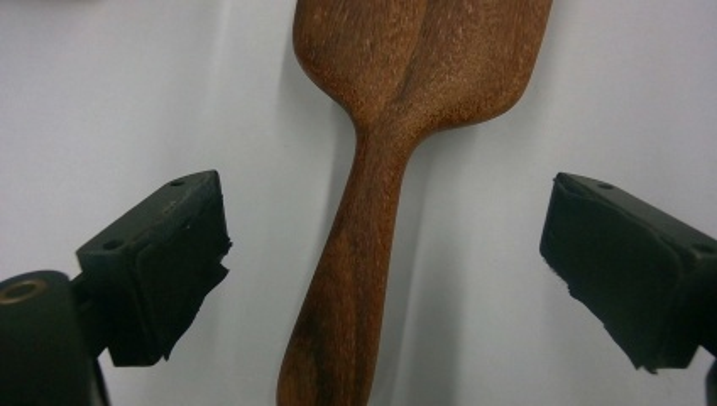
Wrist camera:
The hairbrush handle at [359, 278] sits 11.6 cm from the camera.
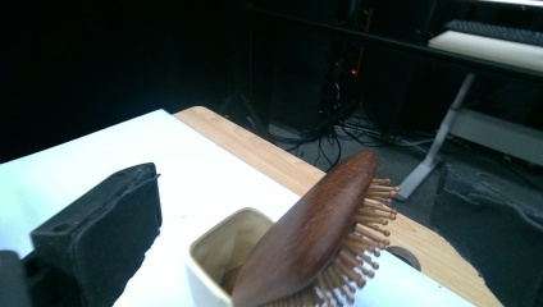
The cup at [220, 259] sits 27.5 cm from the camera.
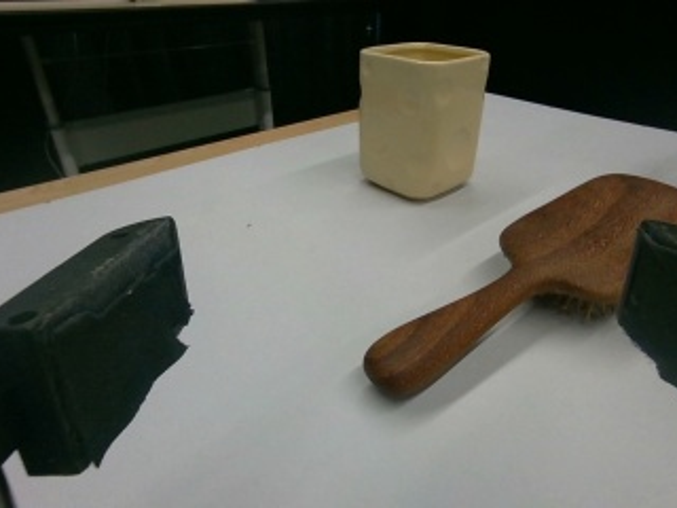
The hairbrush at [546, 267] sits 23.3 cm from the camera.
